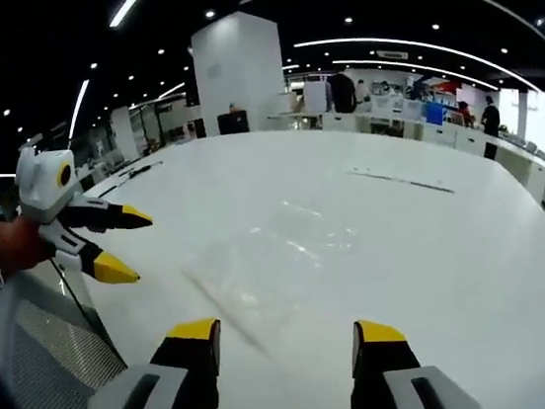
Input: Please tell me the depth of the small ceiling-hung sign at pixel (392, 56) as seen from the camera.
Output: 3.50m
Input: how far between the spot at (340, 181) and the small ceiling-hung sign at pixel (392, 56)
Output: 5.45m
Input: How far is the spot at (340, 181) from me, looking through this camera?
Output: 0.47m
Input: From the viewpoint of this shot, is the spot at (337, 178) under 0.9m away?
Output: yes
Input: Is the spot at (118, 130) less than 2.8m out from the lens?
Output: no
Input: Which has the larger depth value, the spot at (384, 162) or the spot at (357, 68)?
Output: the spot at (357, 68)
Input: How far into the scene is the spot at (280, 122), counting from the camera?
Output: 2.63m
Input: Kindly provide the distance between the spot at (384, 162) and the spot at (242, 111).
Output: 2.16m
